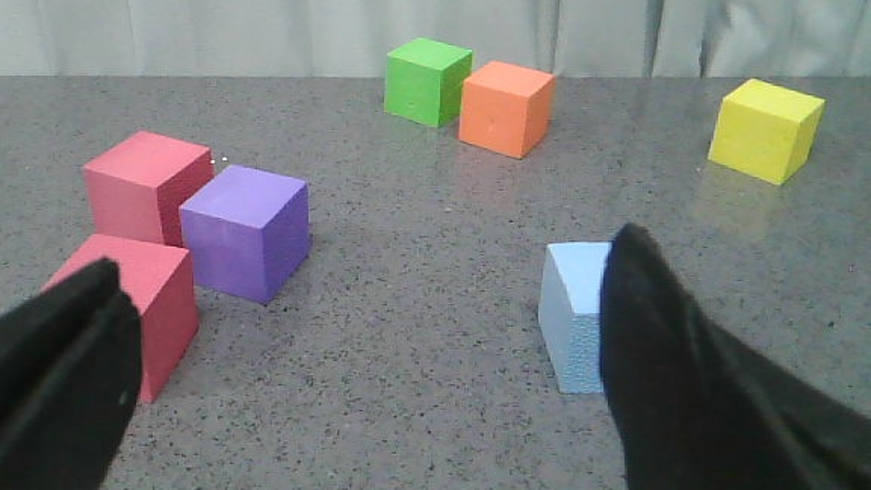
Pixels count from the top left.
If the picture were mirrored vertically, on which side of the yellow cube at (765, 133) would the purple cube at (247, 221) show up, right or left? -> left
Suppose the purple cube at (247, 221) stays put and the yellow cube at (765, 133) is blown toward it. Would the yellow cube at (765, 133) drift to the right in the photo? -> no
In a Cartesian frame with y pointing up over the image, would subtracting the y of the yellow cube at (765, 133) from the y of the purple cube at (247, 221) give a positive or negative number? -> negative
